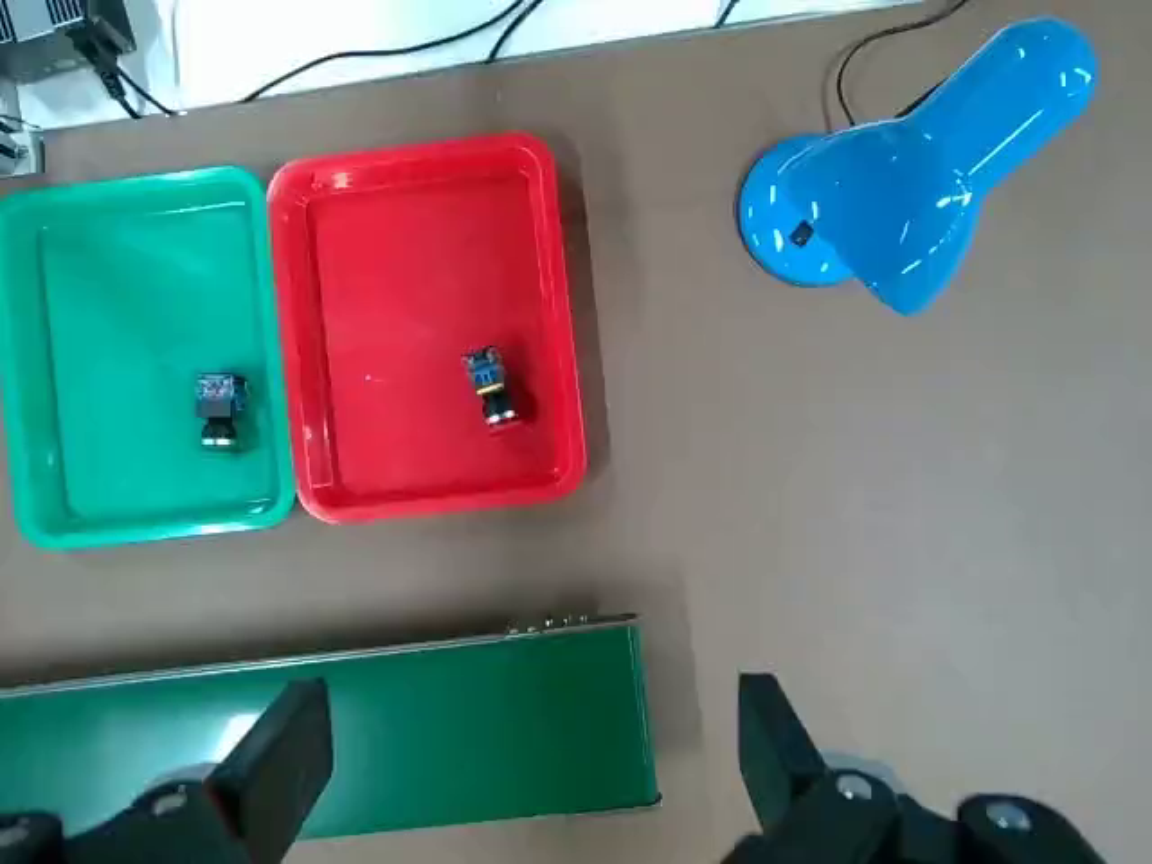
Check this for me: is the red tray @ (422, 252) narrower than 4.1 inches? no
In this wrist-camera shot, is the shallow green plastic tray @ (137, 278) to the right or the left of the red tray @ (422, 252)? left
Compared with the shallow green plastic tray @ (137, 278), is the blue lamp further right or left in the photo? right
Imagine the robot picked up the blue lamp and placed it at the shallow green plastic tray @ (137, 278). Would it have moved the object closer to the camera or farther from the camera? farther
